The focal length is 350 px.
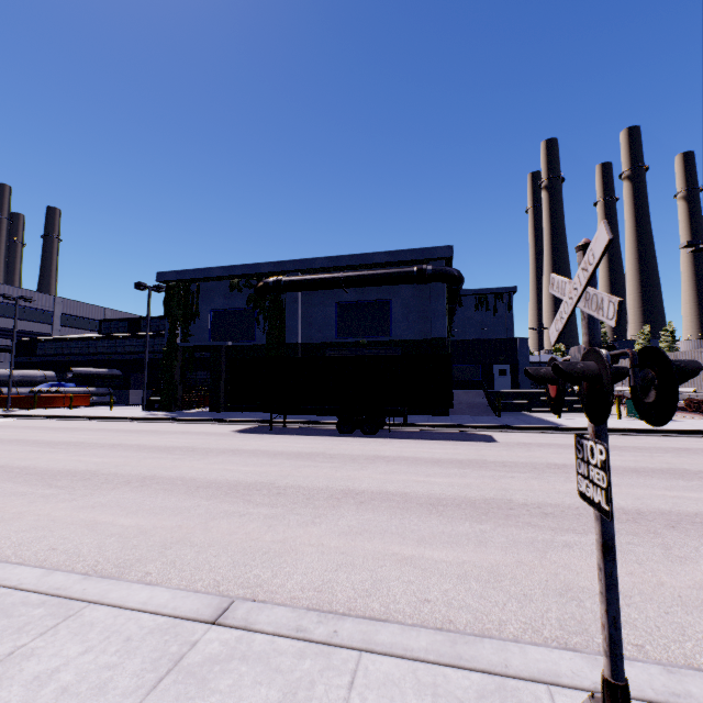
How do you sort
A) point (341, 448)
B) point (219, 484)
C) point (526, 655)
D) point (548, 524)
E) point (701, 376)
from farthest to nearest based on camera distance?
point (701, 376) > point (341, 448) > point (219, 484) > point (548, 524) > point (526, 655)

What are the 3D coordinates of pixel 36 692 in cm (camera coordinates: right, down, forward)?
(-203, 220, 227)

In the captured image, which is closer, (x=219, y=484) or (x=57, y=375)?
(x=219, y=484)

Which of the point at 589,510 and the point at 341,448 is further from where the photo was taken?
the point at 341,448

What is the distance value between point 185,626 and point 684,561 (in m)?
5.80

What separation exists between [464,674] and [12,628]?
3.56 meters

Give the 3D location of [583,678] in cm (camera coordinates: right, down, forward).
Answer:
(154, 217, 234)

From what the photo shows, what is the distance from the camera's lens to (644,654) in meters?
2.93

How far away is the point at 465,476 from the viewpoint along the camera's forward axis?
28.3 ft

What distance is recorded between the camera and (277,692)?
2262 millimetres

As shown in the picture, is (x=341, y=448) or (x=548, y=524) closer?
(x=548, y=524)

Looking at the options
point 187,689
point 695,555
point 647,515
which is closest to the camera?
point 187,689

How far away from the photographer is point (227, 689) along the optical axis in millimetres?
2287

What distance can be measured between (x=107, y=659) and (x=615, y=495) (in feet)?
27.7

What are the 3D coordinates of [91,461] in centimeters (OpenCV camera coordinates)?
(-764, 325, 1034)

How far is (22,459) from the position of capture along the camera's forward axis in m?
10.7

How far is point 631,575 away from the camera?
4137 mm

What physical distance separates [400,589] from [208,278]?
26.4 meters

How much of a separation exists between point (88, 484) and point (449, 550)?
7948 mm

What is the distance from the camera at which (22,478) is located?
852 cm

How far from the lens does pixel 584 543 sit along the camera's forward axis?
16.3 feet

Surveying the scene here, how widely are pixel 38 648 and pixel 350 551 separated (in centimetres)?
317

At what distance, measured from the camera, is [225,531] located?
5410 millimetres
